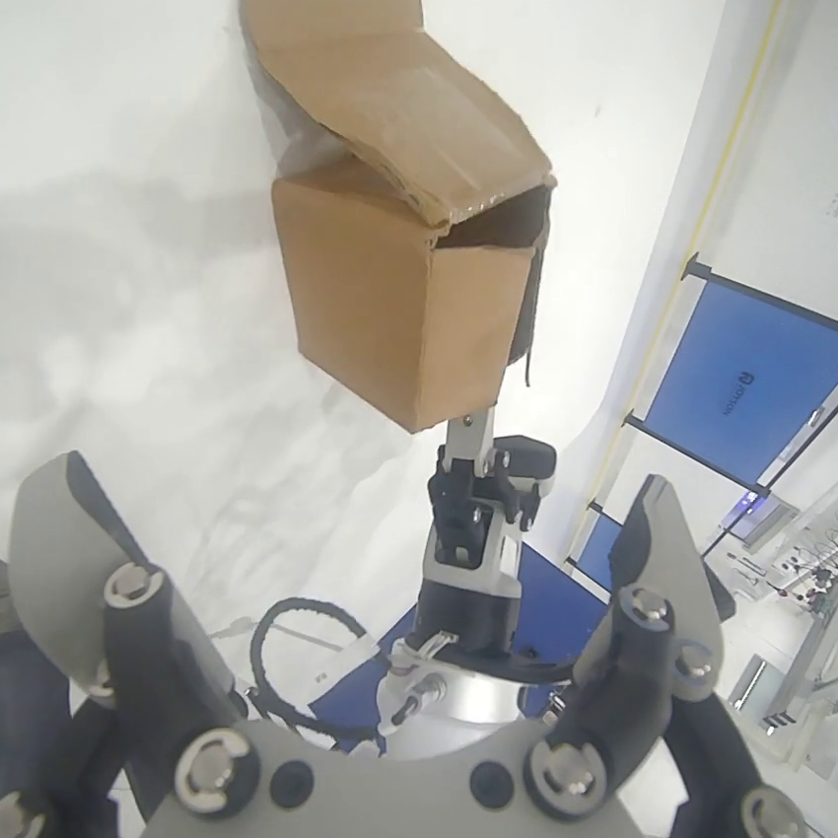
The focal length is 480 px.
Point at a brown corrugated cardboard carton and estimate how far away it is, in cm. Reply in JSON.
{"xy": [412, 246], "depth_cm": 14.9}
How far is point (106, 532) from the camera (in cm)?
8.8
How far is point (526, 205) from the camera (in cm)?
17.3
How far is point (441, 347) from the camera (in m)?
0.176
